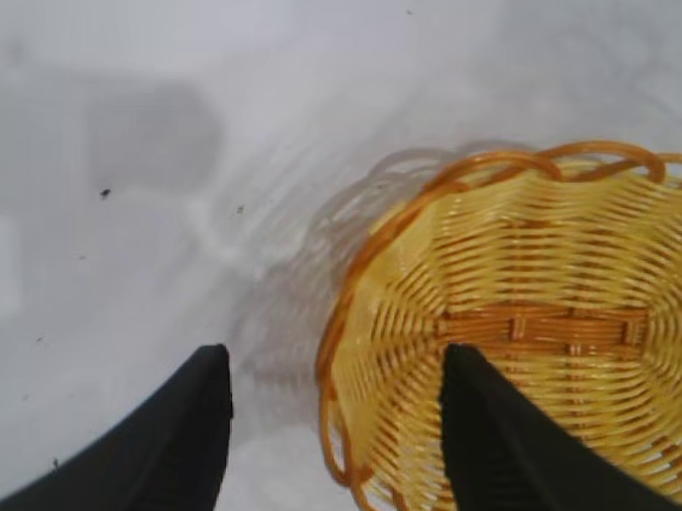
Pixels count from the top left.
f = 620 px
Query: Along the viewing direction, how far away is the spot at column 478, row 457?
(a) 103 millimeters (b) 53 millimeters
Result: a
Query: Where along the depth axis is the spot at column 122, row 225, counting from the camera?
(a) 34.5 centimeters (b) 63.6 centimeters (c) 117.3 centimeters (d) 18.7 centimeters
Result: d
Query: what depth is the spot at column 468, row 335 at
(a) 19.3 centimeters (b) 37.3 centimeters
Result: a
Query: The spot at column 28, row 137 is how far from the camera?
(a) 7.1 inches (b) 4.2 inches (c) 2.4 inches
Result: a
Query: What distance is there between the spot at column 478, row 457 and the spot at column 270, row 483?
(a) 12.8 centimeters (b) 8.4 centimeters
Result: a
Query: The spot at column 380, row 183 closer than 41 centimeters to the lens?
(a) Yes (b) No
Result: a
